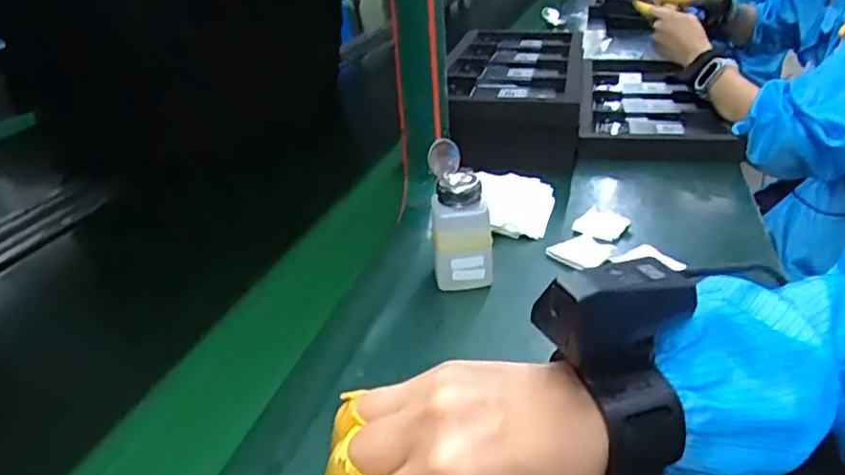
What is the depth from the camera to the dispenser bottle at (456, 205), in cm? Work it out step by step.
Edges: (448, 138), (462, 291)
Physical span parallel to the image plane ≈ 14.1 cm
Span in the image = √((462 − 448)² + (291 − 138)²) = 154 px
Focal length ≈ 640 px
Depth = focal length × physical span / span in the image = 640 × 14.1 / 154 = 58.6 cm
